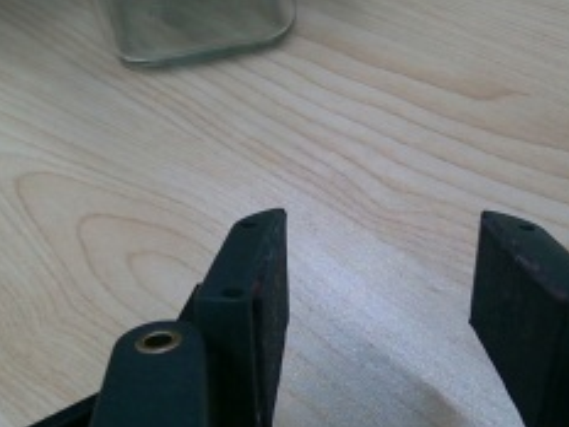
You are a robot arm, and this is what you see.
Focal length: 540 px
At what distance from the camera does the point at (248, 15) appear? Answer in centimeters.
Roughly 19.8 centimeters.

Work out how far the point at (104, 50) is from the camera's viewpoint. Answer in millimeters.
Roughly 215 millimeters.

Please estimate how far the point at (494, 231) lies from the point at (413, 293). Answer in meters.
Just about 0.047 meters.

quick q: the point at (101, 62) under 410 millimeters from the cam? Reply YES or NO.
YES

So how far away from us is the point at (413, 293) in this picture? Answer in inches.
Roughly 5.3 inches.

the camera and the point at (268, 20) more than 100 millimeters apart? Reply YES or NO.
YES

